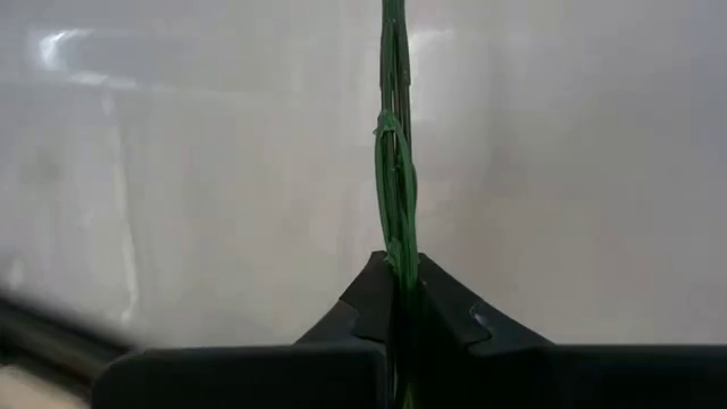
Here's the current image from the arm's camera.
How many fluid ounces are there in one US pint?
16 fluid ounces
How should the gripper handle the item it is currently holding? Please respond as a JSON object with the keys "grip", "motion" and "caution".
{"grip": "firm enough to keep all the strands together", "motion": "slow and steady", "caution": "avoid snagging or pulling out individual strands"}
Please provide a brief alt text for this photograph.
A bundle of thin green strands is held between black gripper fingers above a pale, glossy surface.
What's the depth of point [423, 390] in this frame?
about 8.3cm
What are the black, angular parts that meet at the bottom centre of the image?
The gripper's fingers
